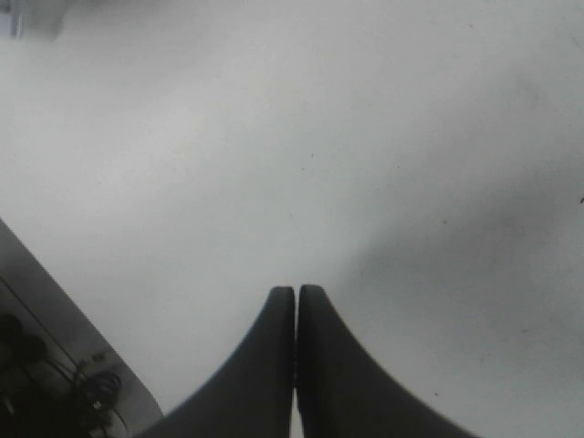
(1) What's the camera's distance to the surface at (364,40) (centimeters)? Round it.
Solution: 19
(2) distance camera the surface at (474,379)
I need it in centimeters. Round it.
Solution: 20
(3) How far off is the surface at (490,278) from whoever took this picture (centimeters)? Round it.
Solution: 19
(4) What's the distance to the surface at (8,71) from the camera position (centimeters)? Round it.
Solution: 21
(5) At what distance from the camera does the surface at (182,163) appear (centimeters)? Round it.
Solution: 20
(6) Estimate how far from the lens the surface at (82,38) is. I need it in centimeters. Round it.
Solution: 20
(7) Range to the surface at (517,238) (centimeters)? Round it.
Solution: 19
